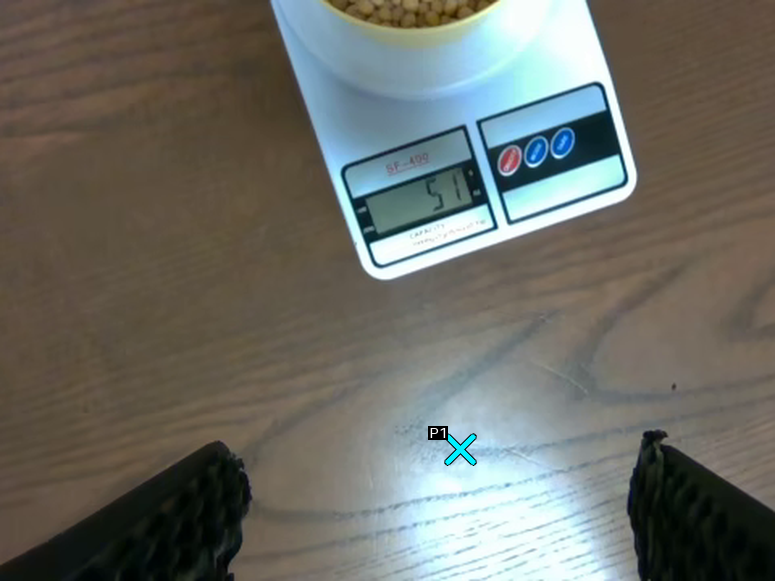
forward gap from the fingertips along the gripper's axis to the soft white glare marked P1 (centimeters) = 15
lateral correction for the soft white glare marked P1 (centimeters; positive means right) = 1
